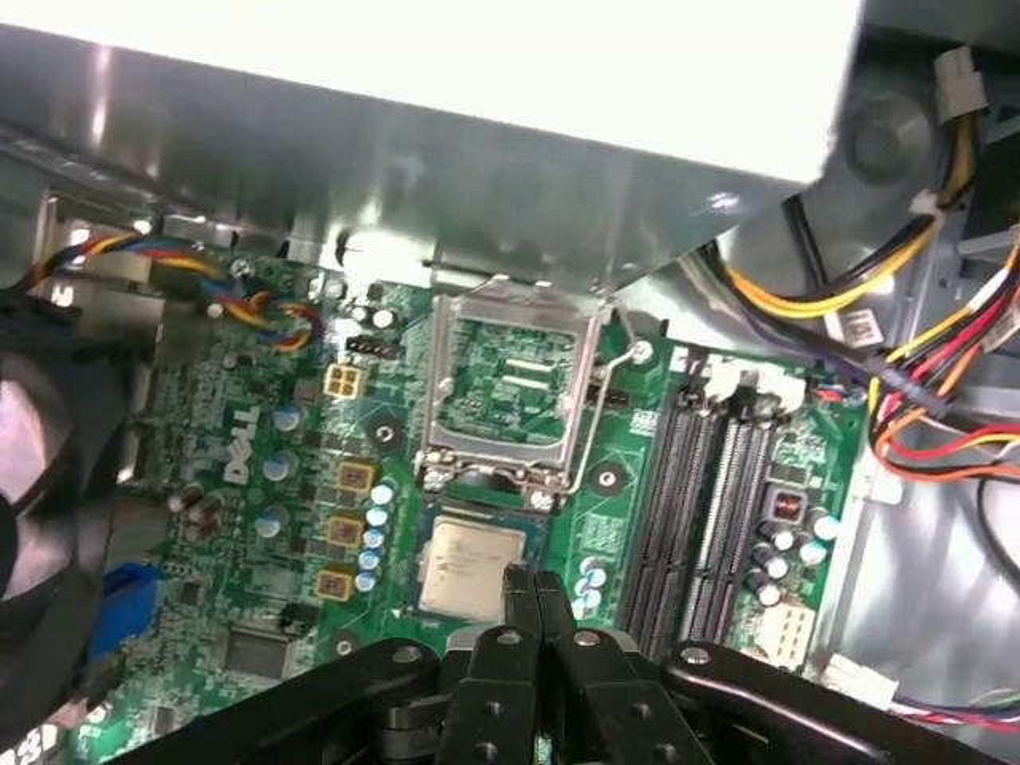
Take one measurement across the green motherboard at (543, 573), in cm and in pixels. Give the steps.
Actual size ≈ 21.1 cm
Edge pixels: (168, 509), (812, 620)
Size in pixels = √((812 − 168)² + (620 − 509)²) = 653 px
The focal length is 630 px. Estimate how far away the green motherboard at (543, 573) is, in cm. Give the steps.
Distance from the camera = focal length × actual size ÷ size in pixels = 630 × 21.1 ÷ 653 = 20.4 cm
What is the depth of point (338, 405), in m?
0.209
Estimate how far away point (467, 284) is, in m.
0.211
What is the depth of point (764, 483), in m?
0.207
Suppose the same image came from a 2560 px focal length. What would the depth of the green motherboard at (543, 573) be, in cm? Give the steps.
Distance from the camera = focal length × actual size ÷ size in pixels = 2560 × 21.1 ÷ 653 = 82.7 cm
